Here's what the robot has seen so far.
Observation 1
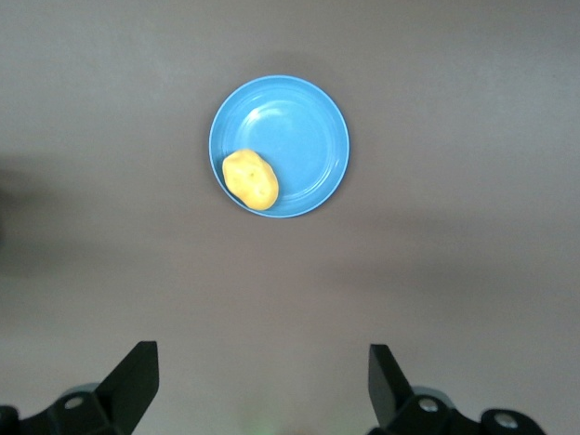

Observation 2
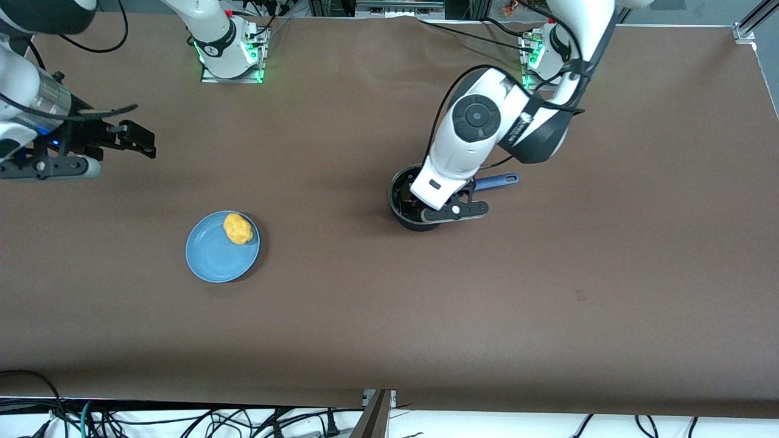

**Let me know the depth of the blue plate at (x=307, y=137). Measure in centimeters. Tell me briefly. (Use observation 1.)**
53 cm from the camera.

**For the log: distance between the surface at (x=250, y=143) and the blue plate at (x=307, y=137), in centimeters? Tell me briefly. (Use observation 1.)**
Just about 8 cm.

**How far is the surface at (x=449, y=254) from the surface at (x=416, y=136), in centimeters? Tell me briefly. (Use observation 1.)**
The distance is about 20 cm.

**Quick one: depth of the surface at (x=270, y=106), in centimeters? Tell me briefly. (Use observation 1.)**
Around 52 cm.

